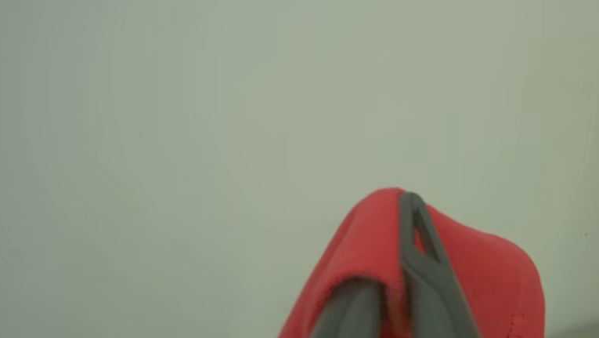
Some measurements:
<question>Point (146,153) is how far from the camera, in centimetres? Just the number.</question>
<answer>38.3</answer>
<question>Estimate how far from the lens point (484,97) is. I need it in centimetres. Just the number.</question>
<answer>43.3</answer>
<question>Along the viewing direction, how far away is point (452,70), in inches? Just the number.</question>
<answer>16.4</answer>
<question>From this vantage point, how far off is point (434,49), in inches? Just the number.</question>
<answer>15.9</answer>
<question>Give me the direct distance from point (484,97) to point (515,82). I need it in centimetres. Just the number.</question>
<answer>4.6</answer>
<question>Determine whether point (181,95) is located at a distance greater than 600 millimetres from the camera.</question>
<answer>No</answer>
